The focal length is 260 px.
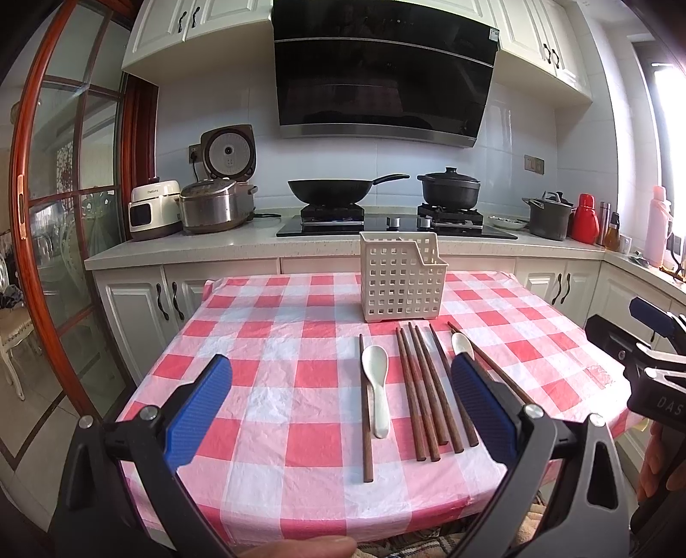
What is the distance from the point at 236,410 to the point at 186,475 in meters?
0.108

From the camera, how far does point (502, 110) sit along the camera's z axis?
104.7 centimetres

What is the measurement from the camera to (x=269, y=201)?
1.195 m

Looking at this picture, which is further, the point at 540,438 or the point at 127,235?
the point at 127,235

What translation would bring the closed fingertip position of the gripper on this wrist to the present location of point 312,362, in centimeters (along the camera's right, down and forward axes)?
(-4.2, 7.9, 23.5)

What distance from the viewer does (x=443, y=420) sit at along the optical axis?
0.253m

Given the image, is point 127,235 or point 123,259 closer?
point 123,259

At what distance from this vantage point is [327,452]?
22.6 cm

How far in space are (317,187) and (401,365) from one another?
650 millimetres

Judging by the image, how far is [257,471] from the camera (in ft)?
0.649

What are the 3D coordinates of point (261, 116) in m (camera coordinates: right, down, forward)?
(-0.380, -0.785, 1.036)

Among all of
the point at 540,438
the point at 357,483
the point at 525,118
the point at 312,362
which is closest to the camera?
the point at 540,438

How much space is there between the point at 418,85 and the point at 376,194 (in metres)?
0.563

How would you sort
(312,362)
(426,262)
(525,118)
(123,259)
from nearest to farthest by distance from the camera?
(312,362), (426,262), (123,259), (525,118)

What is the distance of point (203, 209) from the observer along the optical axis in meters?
0.806

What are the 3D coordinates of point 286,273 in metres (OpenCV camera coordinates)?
(-0.152, -0.025, 0.711)

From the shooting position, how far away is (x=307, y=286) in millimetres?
632

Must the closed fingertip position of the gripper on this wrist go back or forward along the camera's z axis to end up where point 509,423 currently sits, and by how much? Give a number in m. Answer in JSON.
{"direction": "back", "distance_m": 0.069}

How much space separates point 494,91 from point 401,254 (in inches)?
54.98

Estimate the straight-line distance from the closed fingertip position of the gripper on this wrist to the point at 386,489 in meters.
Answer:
0.166

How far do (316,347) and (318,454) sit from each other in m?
0.192

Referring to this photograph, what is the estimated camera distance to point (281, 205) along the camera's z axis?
120.7 cm

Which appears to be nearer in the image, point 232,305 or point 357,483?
point 357,483

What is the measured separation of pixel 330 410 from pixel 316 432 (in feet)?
0.123

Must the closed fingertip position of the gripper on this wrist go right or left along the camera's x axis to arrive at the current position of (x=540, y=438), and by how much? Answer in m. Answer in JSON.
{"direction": "right", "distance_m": 0.057}

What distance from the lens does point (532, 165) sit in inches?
45.69

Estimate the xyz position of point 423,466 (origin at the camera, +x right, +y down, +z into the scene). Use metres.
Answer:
(0.079, 0.178, 0.203)
